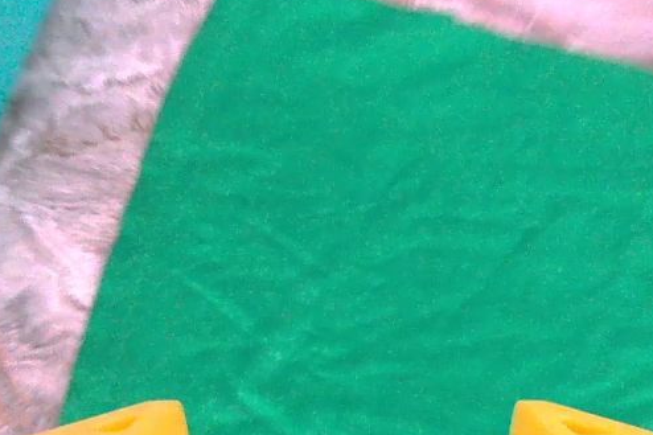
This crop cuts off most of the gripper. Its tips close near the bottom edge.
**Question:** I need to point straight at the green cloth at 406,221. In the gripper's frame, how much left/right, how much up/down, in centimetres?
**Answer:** 3.2 centimetres to the right; 4.2 centimetres down

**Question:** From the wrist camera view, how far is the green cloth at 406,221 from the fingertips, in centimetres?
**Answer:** about 19.3 centimetres

